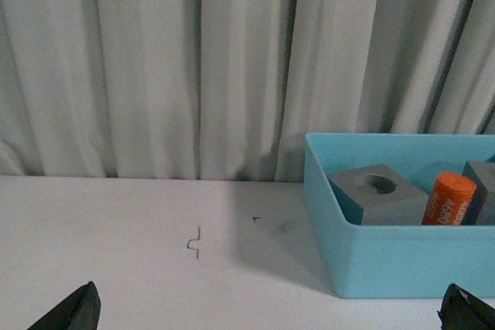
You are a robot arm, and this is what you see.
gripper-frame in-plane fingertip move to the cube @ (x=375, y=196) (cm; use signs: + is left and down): (-16.9, 17.2)
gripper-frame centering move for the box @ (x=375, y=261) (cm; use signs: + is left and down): (-14.8, 20.2)
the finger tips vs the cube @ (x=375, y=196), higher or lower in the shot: lower
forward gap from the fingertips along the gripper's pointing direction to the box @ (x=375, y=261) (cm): 26.5
